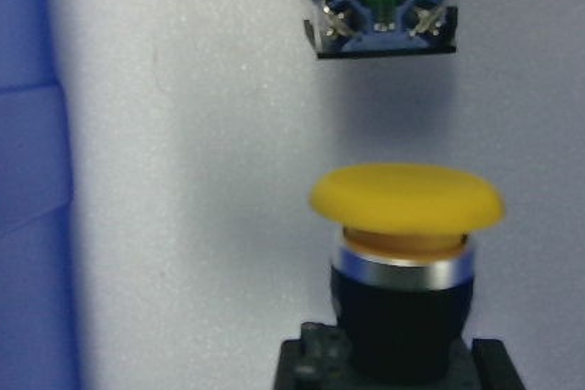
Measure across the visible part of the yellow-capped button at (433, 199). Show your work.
Real span ≈ 3.9 cm
Endpoints: (310, 199), (500, 199)
Span in the image = 500 - 310 = 190 px
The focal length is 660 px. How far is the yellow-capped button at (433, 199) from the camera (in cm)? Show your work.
Distance = focal length · real span / span in the image = 660 · 3.9 / 190 = 13.5 cm
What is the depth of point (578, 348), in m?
0.191
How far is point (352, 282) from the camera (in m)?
0.125
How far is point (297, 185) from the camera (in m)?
0.184
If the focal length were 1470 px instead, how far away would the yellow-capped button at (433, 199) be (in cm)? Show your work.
Distance = focal length · real span / span in the image = 1470 · 3.9 / 190 = 30.2 cm
